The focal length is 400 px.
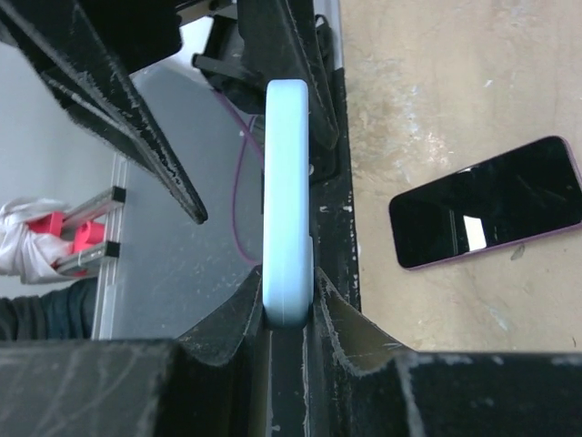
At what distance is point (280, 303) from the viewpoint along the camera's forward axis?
0.101 m

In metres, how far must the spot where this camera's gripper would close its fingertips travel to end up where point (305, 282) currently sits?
0.047

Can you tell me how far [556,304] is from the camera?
0.267 m

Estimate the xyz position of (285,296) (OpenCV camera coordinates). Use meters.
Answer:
(-0.001, 0.020, 0.101)

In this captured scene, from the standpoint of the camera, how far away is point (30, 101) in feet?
7.806

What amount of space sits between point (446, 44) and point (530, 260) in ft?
0.703

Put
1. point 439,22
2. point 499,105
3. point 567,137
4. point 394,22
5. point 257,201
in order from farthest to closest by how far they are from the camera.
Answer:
1. point 257,201
2. point 394,22
3. point 439,22
4. point 499,105
5. point 567,137

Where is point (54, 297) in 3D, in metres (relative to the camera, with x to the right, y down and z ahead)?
(-0.611, 0.203, 1.010)

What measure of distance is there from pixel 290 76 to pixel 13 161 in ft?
8.566

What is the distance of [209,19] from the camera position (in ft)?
1.179

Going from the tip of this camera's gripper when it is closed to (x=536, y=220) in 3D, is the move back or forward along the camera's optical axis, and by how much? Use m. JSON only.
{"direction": "forward", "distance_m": 0.133}

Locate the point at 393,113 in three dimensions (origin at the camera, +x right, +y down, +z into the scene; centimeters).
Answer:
(10.2, -10.5, 39.5)

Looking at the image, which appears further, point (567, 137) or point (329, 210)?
point (329, 210)

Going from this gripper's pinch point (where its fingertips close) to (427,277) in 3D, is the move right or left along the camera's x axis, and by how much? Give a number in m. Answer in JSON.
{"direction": "right", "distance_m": 0.118}

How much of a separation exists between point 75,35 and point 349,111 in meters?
0.349

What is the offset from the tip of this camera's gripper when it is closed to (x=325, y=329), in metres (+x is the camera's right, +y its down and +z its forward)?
(0.009, -0.004, -0.063)

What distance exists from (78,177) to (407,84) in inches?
99.51

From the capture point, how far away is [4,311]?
0.944 metres

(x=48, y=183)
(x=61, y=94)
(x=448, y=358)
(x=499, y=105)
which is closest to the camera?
(x=448, y=358)

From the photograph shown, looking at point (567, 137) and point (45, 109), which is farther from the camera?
point (45, 109)

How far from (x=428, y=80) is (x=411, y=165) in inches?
3.29

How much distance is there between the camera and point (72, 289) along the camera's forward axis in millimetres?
1023

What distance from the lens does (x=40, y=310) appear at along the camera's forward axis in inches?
38.77

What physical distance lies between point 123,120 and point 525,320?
0.288 m

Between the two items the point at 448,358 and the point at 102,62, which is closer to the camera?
the point at 448,358

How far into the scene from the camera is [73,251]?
2.895 feet

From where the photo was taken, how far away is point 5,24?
125 mm
